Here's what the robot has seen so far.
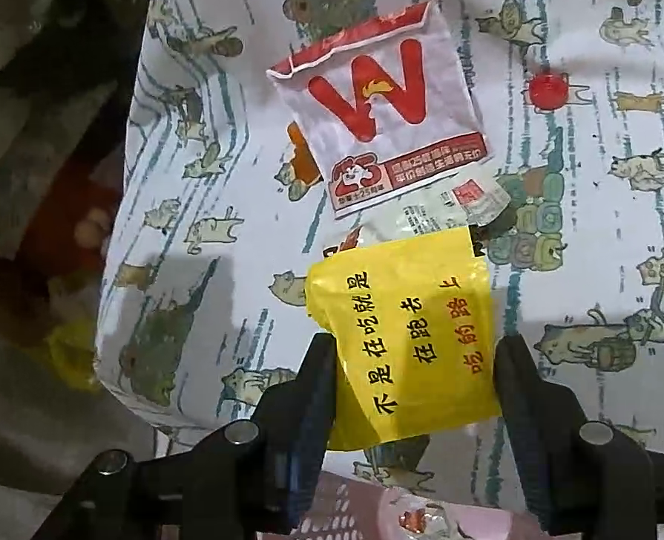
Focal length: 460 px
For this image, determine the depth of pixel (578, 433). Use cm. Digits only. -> 7.3
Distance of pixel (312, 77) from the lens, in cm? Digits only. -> 26.8
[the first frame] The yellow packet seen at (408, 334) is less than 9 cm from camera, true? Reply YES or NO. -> NO
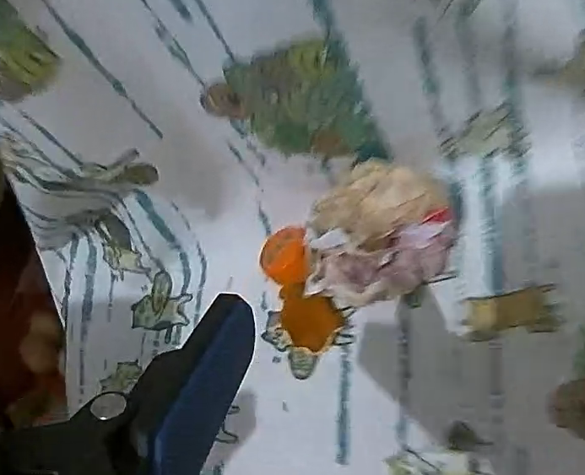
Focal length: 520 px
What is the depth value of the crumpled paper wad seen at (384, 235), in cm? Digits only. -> 21.5
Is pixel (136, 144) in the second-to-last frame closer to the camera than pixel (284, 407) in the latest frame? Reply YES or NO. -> NO
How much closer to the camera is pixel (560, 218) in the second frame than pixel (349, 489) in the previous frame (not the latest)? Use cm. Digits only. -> 26.0
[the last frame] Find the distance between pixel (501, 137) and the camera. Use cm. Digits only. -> 22.7
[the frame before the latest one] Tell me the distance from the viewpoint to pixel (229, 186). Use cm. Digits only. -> 35.6
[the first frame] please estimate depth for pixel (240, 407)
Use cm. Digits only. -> 25.9
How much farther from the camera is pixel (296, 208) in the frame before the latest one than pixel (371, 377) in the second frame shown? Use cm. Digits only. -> 8.3
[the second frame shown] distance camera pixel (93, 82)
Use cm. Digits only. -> 18.0
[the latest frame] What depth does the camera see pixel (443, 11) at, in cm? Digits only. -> 14.9
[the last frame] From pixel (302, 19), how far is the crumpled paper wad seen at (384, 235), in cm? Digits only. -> 9.7
